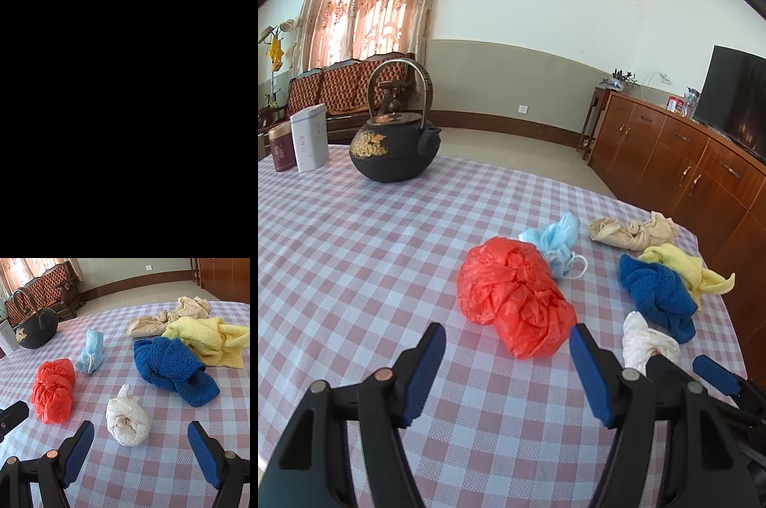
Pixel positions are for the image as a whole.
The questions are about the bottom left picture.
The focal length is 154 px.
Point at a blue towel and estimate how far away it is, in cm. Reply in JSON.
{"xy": [171, 365], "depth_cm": 14.7}
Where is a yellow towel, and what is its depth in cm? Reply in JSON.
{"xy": [214, 340], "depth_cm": 15.5}
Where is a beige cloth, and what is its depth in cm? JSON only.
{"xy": [163, 320], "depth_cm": 23.8}
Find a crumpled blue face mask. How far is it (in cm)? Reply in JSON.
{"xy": [91, 352], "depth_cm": 21.9}
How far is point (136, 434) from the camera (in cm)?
12.2
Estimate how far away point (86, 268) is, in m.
1.83
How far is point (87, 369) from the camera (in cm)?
21.2
